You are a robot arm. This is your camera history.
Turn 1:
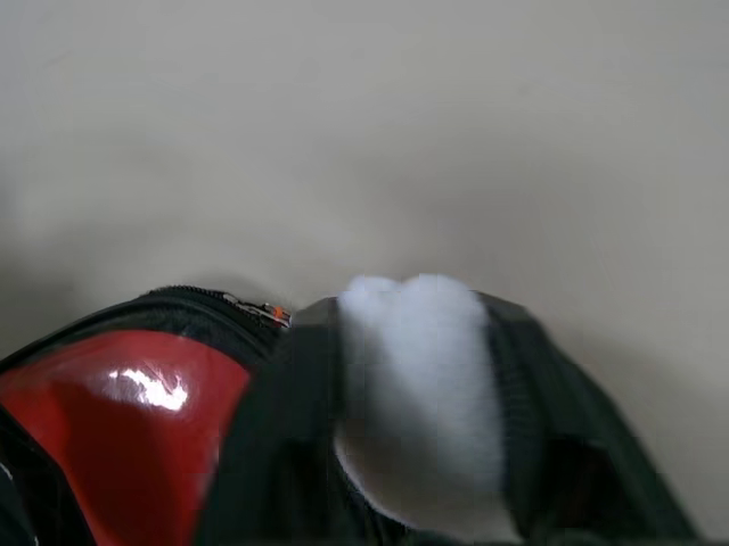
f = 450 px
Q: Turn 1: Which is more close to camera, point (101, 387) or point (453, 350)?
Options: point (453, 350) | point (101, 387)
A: point (453, 350)
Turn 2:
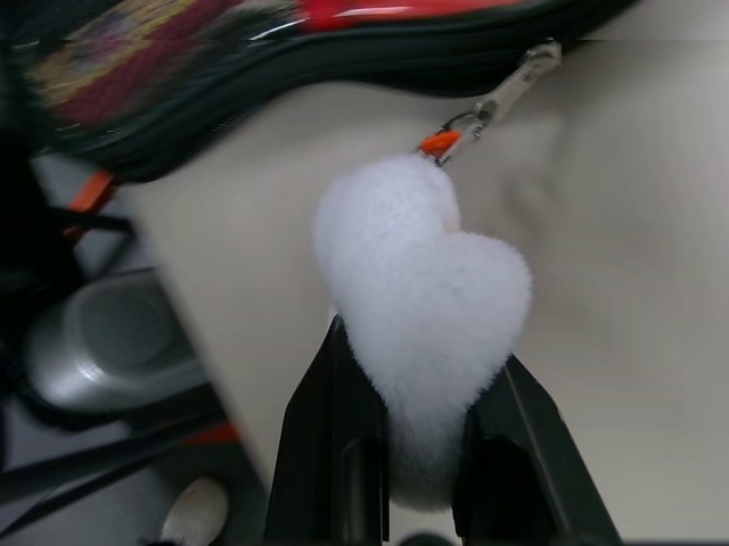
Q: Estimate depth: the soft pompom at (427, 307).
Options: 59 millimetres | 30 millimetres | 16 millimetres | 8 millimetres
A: 59 millimetres
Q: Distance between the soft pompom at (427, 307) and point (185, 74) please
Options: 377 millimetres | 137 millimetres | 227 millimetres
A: 137 millimetres
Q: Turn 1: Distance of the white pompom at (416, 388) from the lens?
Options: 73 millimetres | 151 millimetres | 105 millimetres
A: 73 millimetres
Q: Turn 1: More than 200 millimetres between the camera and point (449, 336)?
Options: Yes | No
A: No
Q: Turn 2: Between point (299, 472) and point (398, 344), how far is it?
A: 21 millimetres
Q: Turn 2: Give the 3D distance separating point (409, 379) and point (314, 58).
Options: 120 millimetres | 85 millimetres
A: 120 millimetres
